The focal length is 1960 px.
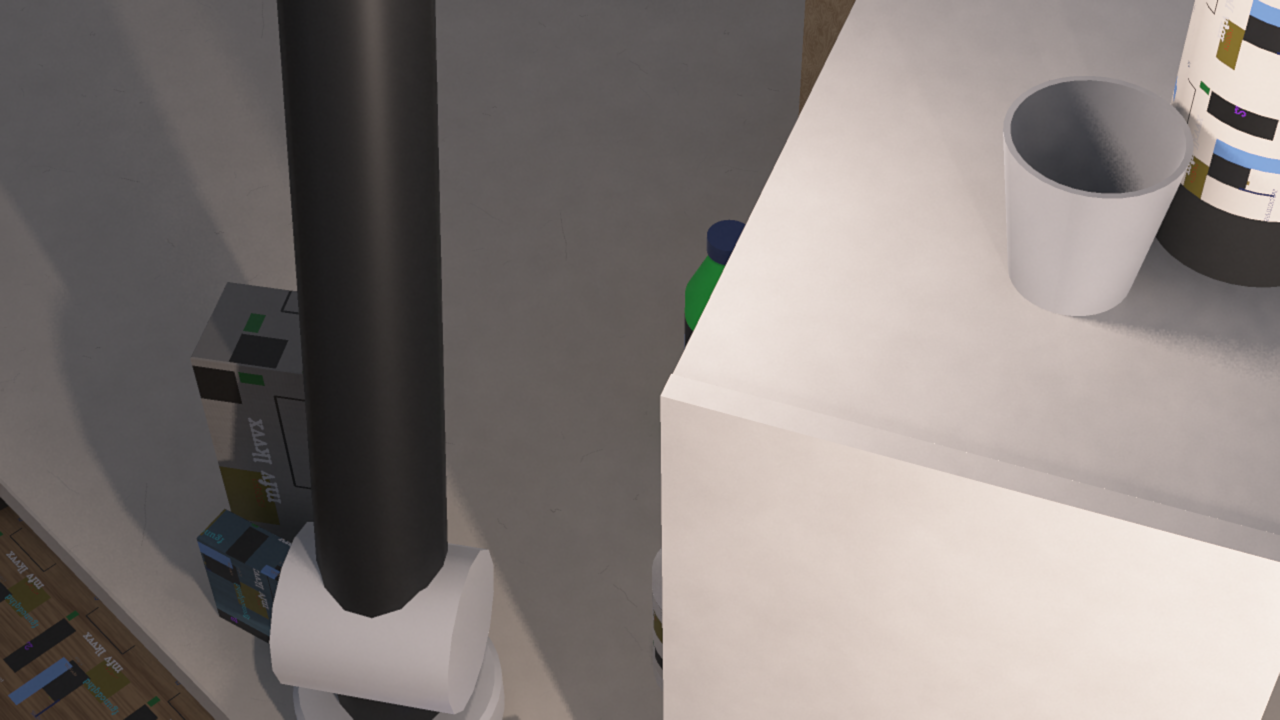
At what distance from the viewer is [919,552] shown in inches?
33.32

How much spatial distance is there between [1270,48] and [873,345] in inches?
8.01

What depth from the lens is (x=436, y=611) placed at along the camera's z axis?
112.4 centimetres

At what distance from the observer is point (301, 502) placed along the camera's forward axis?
4.151 feet

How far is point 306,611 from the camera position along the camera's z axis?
1.132 m

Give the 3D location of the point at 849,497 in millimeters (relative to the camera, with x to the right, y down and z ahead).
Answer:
(89, 59, 837)

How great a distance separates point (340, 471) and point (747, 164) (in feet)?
2.055

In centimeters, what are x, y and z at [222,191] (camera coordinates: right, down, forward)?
(-33.8, -13.7, 159.0)

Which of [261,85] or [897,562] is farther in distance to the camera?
[261,85]

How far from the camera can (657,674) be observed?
125.3 cm

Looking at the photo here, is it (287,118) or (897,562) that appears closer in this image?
(897,562)

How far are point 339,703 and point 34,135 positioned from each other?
66.7 cm

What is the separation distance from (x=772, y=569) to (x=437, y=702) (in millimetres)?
323

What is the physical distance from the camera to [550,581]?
1.319 m

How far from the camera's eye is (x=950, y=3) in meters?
1.019

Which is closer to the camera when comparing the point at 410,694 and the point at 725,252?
the point at 410,694

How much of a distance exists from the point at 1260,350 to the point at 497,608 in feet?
1.992

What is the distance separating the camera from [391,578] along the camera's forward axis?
111.3cm

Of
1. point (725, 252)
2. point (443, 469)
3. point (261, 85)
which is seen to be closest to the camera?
point (443, 469)

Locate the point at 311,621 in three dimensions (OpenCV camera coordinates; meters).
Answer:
(-0.190, 0.151, 1.133)

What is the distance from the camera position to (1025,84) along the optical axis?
97.3cm

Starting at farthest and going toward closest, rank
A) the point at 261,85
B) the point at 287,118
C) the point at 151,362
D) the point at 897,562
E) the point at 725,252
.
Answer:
the point at 261,85, the point at 151,362, the point at 725,252, the point at 287,118, the point at 897,562

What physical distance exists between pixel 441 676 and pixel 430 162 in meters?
0.311
